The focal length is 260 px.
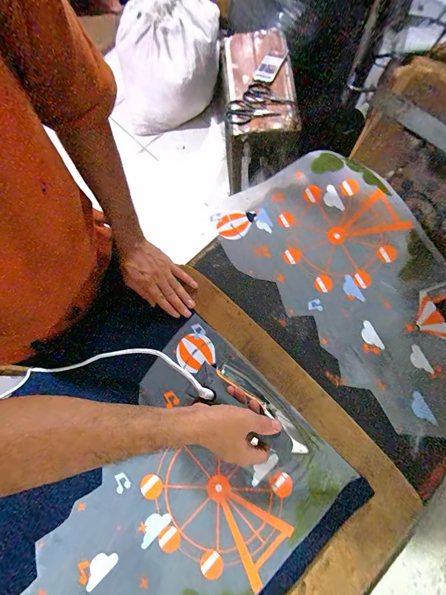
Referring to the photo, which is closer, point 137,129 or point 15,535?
point 15,535

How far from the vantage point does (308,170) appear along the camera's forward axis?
22.88 inches

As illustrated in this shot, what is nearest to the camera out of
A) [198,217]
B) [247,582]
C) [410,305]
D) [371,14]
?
[247,582]

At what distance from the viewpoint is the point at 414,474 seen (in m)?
0.442

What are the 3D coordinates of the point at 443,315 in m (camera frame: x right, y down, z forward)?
(0.435, 0.036, 0.512)

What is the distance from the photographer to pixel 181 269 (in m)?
0.518

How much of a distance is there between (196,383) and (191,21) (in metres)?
1.622

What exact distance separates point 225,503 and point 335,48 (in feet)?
5.458

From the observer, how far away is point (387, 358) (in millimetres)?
500

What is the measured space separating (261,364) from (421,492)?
333 mm

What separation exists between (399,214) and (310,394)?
415 mm

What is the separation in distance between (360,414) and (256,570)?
11.72 inches

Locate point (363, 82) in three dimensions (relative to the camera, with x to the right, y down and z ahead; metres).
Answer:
(0.630, -0.960, 1.159)

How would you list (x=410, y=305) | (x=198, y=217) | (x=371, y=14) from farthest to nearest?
(x=198, y=217), (x=371, y=14), (x=410, y=305)

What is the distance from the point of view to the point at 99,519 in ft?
1.394

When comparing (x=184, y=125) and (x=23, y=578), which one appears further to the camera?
(x=184, y=125)

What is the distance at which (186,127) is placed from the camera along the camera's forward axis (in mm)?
1531

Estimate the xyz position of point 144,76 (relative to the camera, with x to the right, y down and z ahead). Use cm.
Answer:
(-43.2, -121.9, 143.1)

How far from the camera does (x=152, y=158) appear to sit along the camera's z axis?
5.198 feet

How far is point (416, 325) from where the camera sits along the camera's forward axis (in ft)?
1.675

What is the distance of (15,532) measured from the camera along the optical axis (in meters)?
0.420

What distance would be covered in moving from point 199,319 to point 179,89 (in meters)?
1.449

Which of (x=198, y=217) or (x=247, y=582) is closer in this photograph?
(x=247, y=582)
